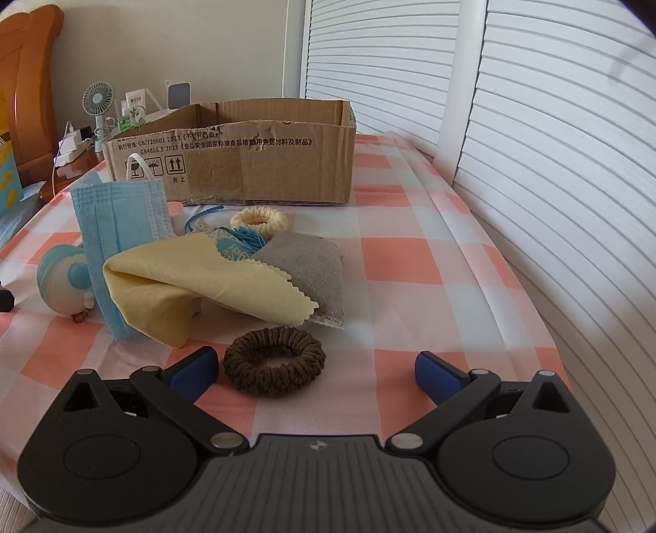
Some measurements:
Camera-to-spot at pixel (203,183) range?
about 26.5 centimetres

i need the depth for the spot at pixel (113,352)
about 14.6 centimetres

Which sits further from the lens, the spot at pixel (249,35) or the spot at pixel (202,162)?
the spot at pixel (249,35)

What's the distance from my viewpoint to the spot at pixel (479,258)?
about 23.1 centimetres

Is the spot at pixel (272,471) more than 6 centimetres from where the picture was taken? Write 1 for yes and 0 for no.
0

